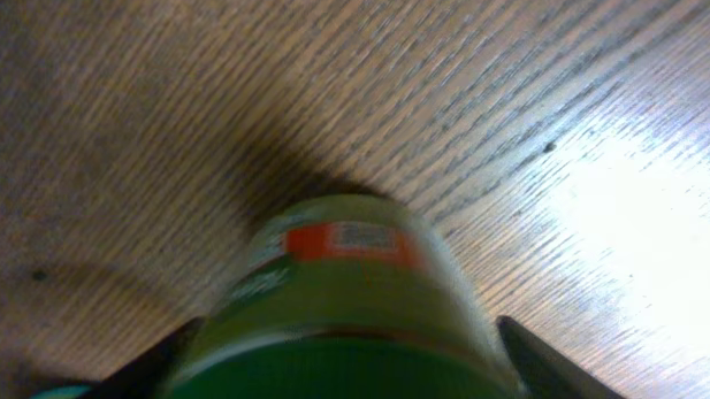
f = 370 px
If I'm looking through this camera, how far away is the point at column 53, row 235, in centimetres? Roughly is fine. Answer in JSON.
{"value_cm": 11}
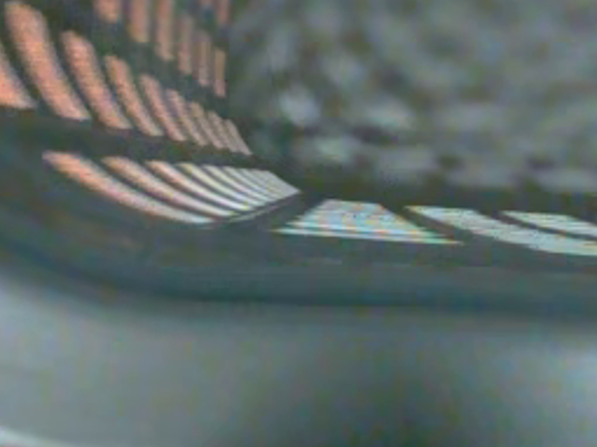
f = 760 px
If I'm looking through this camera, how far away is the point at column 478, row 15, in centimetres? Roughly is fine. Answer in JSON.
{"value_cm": 32}
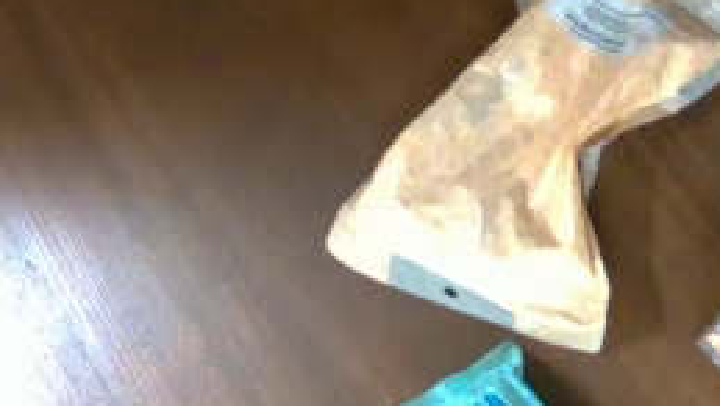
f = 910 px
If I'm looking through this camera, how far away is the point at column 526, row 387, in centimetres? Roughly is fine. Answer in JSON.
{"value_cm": 42}
